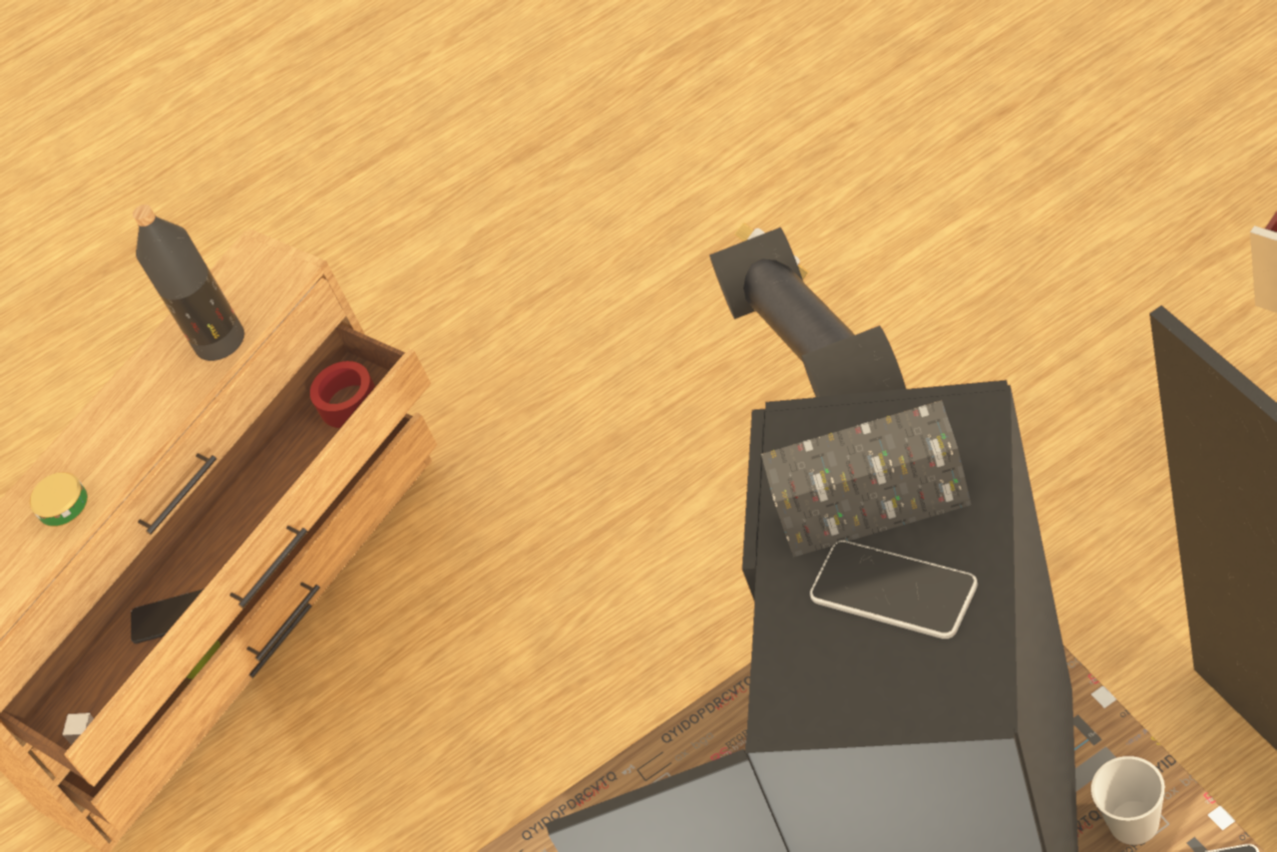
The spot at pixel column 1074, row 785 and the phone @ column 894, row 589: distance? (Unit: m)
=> 0.61
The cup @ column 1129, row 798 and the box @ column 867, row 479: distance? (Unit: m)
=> 0.70
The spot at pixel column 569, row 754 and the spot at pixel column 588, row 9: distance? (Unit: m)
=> 1.79
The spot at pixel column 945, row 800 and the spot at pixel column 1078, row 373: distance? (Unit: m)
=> 1.94
